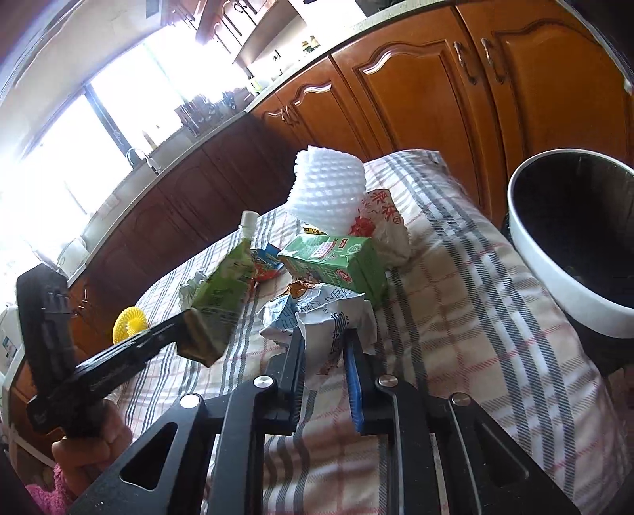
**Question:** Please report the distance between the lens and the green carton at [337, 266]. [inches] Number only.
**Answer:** 6.5

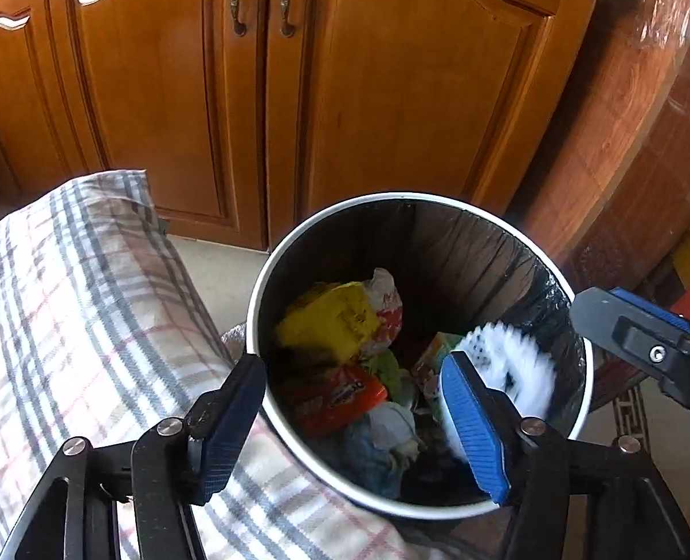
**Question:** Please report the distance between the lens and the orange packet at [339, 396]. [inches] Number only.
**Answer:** 7.9

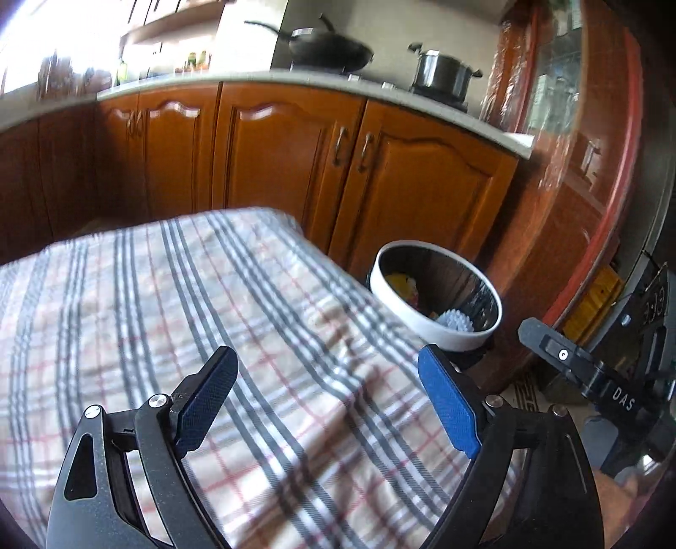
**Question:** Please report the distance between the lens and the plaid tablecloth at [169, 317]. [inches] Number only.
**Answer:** 9.0

